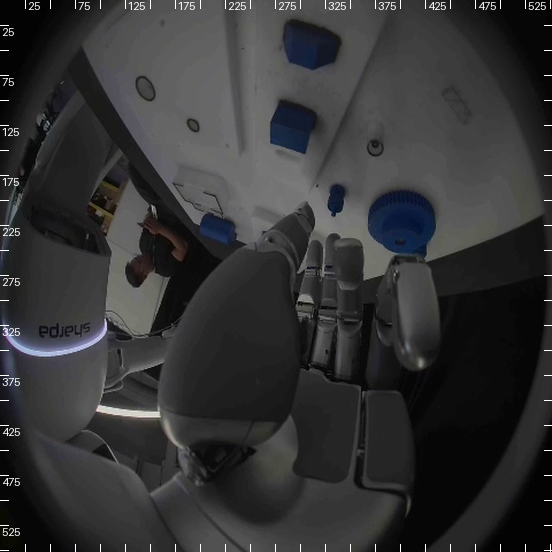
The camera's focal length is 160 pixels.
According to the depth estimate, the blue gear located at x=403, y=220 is 3.4 inches from the camera.
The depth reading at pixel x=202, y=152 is 4.8 inches.
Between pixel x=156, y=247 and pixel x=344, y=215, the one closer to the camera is pixel x=344, y=215.
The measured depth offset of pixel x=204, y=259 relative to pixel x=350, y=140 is 53.5 inches.
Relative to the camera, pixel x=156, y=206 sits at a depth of 38.9 inches.
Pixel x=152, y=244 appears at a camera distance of 42.9 inches.
